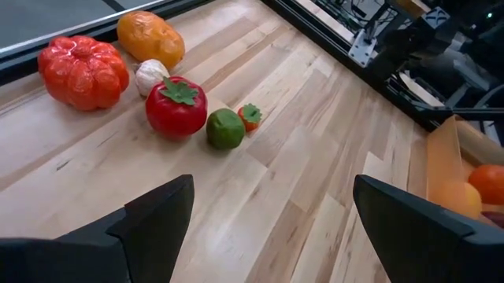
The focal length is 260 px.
the orange pumpkin near (151, 40) grip opening - 61 mm
the orange pumpkin near (151, 40) actual length - 90 mm
which farther the tomato near (487, 176) or the orange pumpkin near (151, 40) - the tomato
the fruit near (224, 124) width across - 45 mm
